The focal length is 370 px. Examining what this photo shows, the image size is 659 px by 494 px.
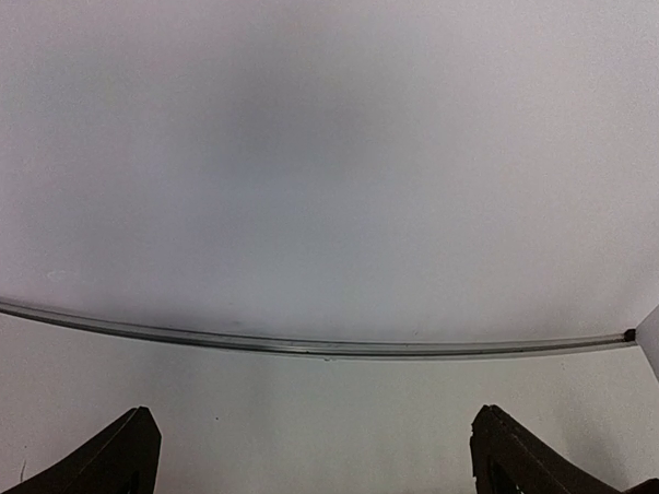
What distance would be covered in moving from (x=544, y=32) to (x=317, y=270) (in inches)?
12.09

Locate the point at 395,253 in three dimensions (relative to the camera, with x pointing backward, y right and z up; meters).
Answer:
(-0.372, 0.066, -0.006)

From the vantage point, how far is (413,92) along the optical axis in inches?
10.25

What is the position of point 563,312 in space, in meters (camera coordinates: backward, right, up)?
(-0.488, 0.359, -0.099)

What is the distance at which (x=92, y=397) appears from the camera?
12.63 inches

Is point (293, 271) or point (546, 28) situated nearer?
point (546, 28)

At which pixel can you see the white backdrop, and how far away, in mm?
[325, 152], 290 mm

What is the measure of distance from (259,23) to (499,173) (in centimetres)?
24.1

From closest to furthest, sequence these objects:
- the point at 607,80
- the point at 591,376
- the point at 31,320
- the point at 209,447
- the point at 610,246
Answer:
the point at 607,80 < the point at 209,447 < the point at 31,320 < the point at 610,246 < the point at 591,376

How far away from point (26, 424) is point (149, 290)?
0.705 ft

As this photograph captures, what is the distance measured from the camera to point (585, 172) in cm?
31.8

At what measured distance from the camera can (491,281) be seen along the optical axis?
41.7cm

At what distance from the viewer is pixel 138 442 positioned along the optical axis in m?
0.08

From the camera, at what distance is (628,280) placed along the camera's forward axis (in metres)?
0.46

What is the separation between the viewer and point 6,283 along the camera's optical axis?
35.8cm

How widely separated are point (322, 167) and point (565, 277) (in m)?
0.36

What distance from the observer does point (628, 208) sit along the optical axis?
1.167 ft

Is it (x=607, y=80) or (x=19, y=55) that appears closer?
(x=19, y=55)
